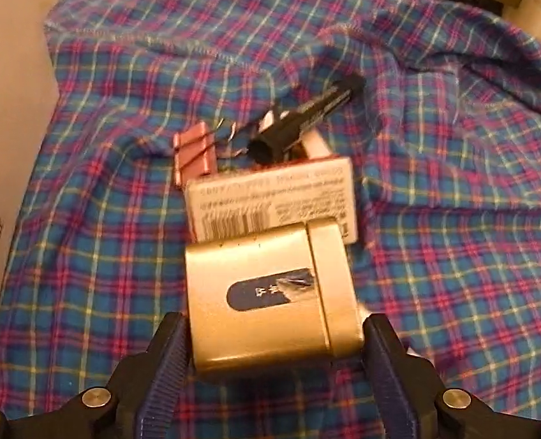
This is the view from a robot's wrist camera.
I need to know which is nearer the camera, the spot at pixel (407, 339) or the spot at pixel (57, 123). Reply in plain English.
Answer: the spot at pixel (407, 339)
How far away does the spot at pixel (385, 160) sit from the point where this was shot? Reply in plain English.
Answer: Its depth is about 19.1 cm.
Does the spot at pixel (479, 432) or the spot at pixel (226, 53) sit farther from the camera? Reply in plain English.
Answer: It's the spot at pixel (226, 53).
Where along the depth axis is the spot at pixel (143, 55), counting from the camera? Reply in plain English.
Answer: The depth is 22.2 cm.
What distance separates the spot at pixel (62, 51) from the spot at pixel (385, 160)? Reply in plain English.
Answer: Close to 21.4 cm.
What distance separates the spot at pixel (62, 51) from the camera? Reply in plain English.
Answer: Roughly 21.8 cm from the viewpoint.
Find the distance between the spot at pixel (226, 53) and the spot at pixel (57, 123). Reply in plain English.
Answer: It comes to 12.3 cm.
